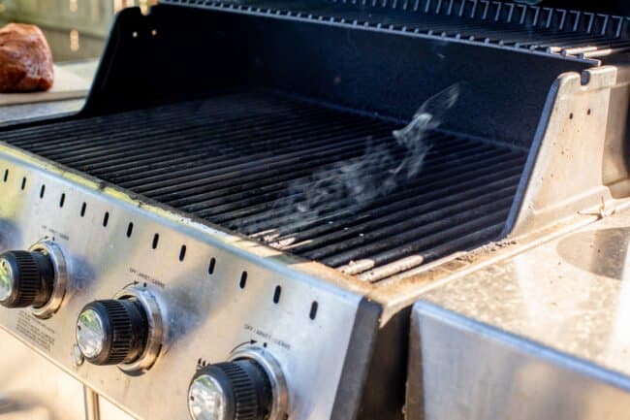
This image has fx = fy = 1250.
Please give distance of the printed label on control panel at x=267, y=337 from the grill grate bar at x=287, y=214. In cm, please. Between the printed label on control panel at x=267, y=337 and the grill grate bar at x=287, y=214, the distance is 15 centimeters.
quick q: the grill grate bar at x=287, y=214 under 200 centimeters from the cam? Yes
Guess how far the point at x=278, y=329 is from the lens. In cm, please. The estimated depth of the point at x=278, y=329 from the camera is 87 centimeters.
What's the distance to the printed label on control panel at x=267, y=337 from the camera position? In cm, please. Looking through the camera, the printed label on control panel at x=267, y=337 is about 88 centimeters away.
Now find how far the point at x=214, y=56 is from the knob dial at x=112, y=331. In cm, please. Measured point to point, the knob dial at x=112, y=331 and the point at x=214, y=56 are 60 centimeters apart.
Estimate the camera's range to the point at x=214, y=56. In cm, please. The distance between the lens and the point at x=214, y=56 is 147 centimeters.
How far off is the knob dial at x=112, y=331 from whoever took this picture? In cm, please. In this image, the depth of the knob dial at x=112, y=331 is roughly 94 centimeters.
